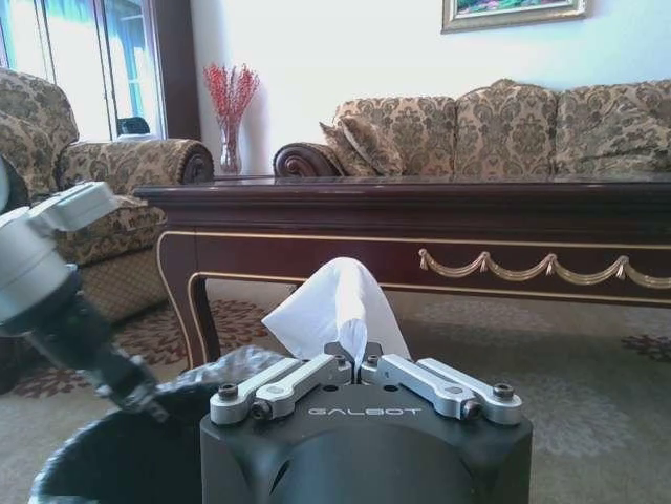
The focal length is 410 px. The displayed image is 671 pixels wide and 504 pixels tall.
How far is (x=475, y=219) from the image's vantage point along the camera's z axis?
0.724m

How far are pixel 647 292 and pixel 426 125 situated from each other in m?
1.864

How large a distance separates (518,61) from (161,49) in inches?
88.90

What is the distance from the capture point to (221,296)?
1.758 m

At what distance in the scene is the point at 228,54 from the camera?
295.6 centimetres

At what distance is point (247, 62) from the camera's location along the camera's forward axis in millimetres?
2924

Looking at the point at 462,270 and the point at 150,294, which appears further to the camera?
the point at 150,294

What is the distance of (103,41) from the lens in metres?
2.757

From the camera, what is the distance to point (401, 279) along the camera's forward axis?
795mm

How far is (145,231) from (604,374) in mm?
1439

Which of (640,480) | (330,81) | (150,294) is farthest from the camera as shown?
(330,81)

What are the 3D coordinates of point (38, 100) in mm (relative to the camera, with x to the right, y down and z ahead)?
(-1203, -635, 1672)

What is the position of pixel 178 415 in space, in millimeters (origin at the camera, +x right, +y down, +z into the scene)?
(-145, 154, 391)

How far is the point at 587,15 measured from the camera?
228.6cm

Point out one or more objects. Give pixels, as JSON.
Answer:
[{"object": "white paper", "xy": [338, 306]}]

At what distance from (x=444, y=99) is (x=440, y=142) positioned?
0.851ft

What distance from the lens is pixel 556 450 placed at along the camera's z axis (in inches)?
30.47

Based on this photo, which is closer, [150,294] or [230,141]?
[150,294]
